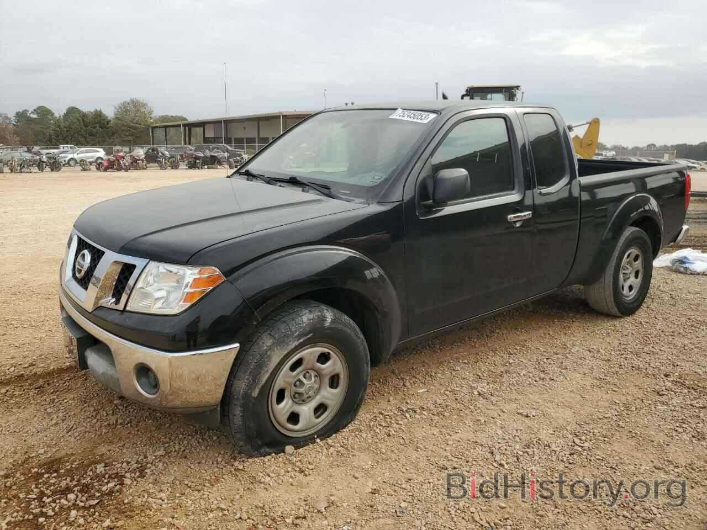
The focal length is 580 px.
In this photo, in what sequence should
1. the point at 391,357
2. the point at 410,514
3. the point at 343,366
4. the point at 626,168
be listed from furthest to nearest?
the point at 626,168 → the point at 391,357 → the point at 343,366 → the point at 410,514

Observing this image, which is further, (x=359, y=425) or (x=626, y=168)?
(x=626, y=168)

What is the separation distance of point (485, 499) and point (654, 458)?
0.99 m

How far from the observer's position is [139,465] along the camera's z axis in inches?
113

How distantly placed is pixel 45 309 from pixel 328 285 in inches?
136

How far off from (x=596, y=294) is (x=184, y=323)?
3688mm

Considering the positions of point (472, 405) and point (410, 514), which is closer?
point (410, 514)

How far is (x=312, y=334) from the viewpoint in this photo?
2.83 metres

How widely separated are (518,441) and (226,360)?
63.7 inches

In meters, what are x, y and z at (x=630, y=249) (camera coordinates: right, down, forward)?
(2.36, -0.13, 4.95)

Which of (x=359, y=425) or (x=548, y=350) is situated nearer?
(x=359, y=425)

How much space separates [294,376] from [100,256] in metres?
1.15

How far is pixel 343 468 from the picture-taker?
286 centimetres

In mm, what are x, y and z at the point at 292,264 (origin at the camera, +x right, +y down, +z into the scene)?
(-291, -4, 2770)

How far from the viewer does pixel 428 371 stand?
13.1 ft

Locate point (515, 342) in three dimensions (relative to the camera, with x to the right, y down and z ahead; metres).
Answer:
(1.28, 0.61, 4.57)

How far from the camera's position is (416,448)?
3.05 metres

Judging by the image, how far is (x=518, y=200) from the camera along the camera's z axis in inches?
152

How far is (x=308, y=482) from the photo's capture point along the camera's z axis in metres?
2.74

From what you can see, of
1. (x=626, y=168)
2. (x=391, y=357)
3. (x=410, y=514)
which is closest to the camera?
(x=410, y=514)

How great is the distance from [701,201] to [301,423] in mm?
14362

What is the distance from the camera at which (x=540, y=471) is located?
2.85 metres

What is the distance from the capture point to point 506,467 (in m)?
2.88
